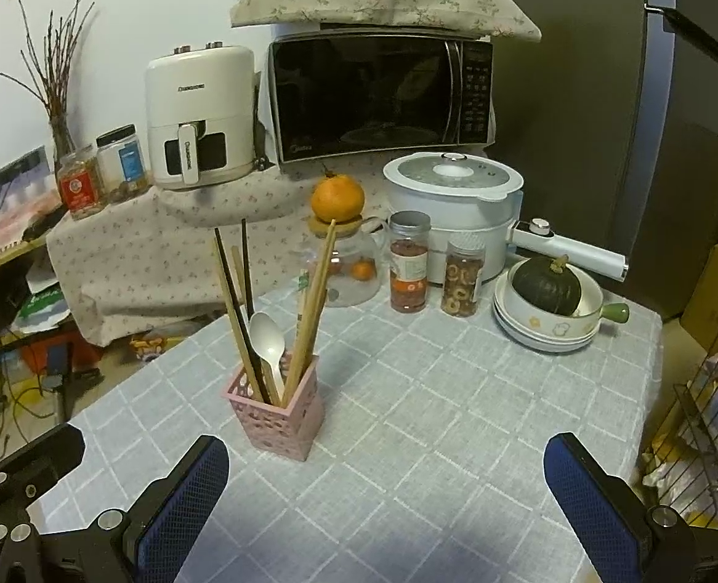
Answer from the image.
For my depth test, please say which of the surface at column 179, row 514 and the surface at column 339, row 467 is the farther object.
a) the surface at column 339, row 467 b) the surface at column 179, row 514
a)

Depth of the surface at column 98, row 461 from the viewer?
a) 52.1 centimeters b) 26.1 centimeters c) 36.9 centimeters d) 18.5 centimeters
c)

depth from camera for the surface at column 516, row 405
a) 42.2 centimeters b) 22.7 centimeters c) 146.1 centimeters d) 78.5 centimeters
a)

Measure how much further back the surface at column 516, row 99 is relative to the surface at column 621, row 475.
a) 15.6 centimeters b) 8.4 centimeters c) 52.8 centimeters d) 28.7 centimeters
c)

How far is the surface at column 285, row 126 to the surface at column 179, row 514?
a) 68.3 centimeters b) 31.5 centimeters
a)

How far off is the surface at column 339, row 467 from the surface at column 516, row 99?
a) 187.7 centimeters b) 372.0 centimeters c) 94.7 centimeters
c)

